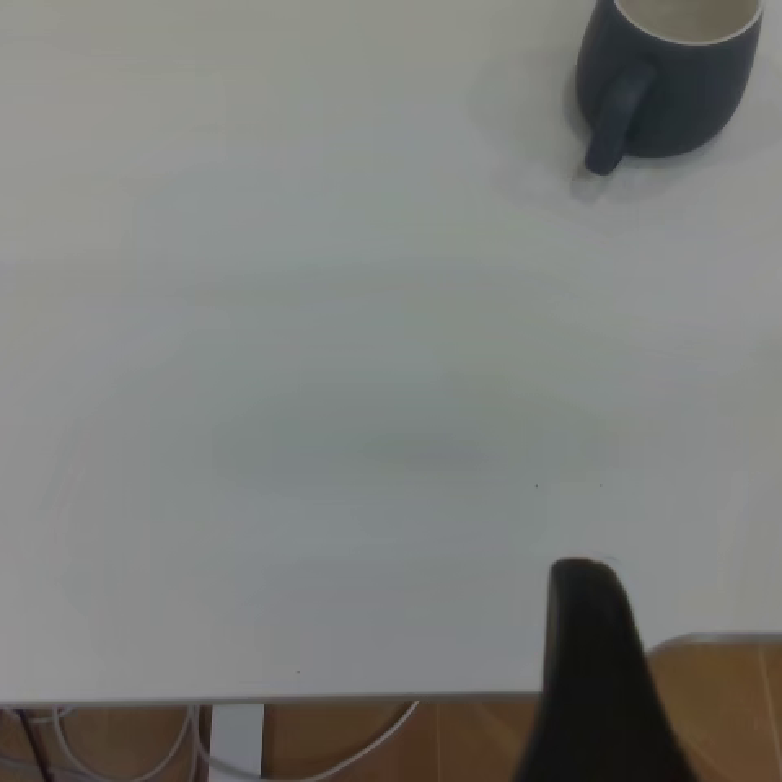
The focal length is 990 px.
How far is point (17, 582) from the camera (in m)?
0.47
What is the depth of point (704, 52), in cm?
50.2
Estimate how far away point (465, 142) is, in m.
0.58
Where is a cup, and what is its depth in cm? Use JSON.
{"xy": [662, 64], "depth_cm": 51.1}
